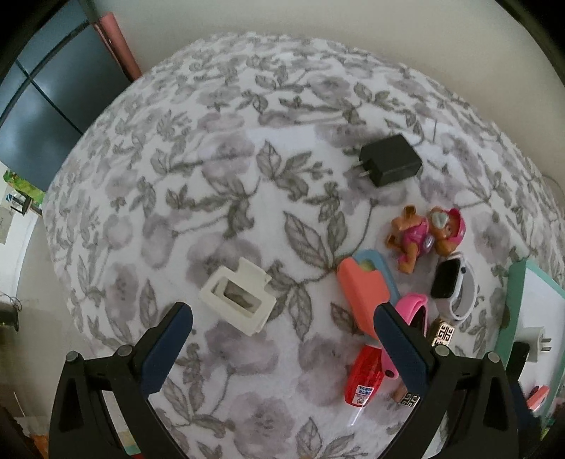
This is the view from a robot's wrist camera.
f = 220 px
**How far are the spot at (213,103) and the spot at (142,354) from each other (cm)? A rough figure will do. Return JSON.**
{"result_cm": 32}

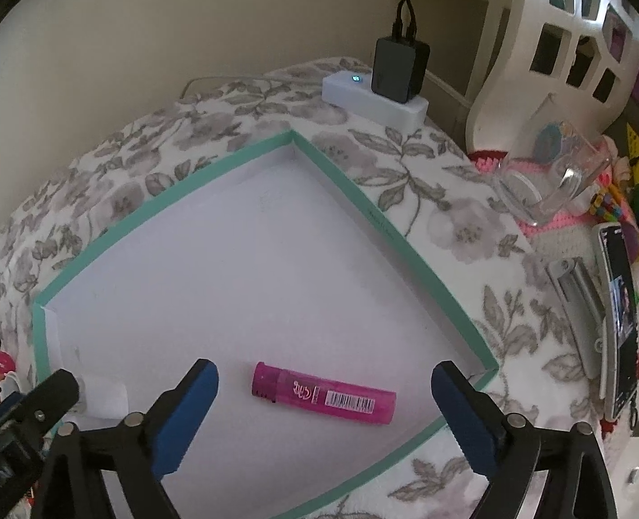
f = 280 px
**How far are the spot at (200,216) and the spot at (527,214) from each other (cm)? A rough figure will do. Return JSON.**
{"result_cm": 29}

